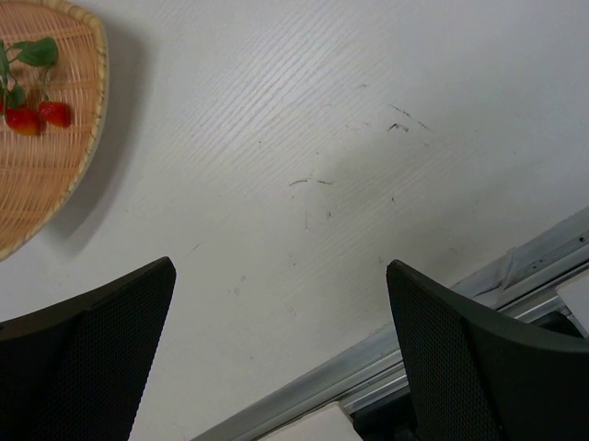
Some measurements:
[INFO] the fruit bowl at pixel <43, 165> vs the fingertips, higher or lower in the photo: higher
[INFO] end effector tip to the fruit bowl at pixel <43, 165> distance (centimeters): 29.9
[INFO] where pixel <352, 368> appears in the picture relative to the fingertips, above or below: below
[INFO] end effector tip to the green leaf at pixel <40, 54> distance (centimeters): 29.7
